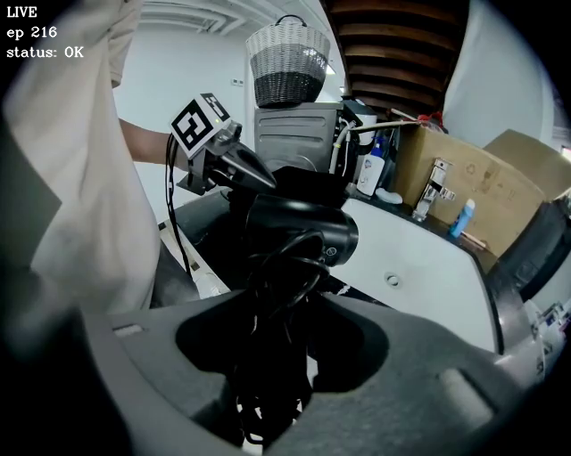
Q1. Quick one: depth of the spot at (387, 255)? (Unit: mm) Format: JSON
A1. {"value_mm": 332}

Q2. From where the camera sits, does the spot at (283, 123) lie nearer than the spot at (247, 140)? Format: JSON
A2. {"value": true}

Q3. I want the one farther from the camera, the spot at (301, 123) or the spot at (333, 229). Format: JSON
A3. {"value": "spot at (301, 123)"}

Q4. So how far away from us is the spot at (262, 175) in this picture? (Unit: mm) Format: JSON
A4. {"value_mm": 214}

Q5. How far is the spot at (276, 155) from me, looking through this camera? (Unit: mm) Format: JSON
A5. {"value_mm": 739}

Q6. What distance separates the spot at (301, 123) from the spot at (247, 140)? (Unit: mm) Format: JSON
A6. {"value_mm": 1868}

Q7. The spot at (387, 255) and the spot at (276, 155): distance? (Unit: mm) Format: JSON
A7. {"value_mm": 726}

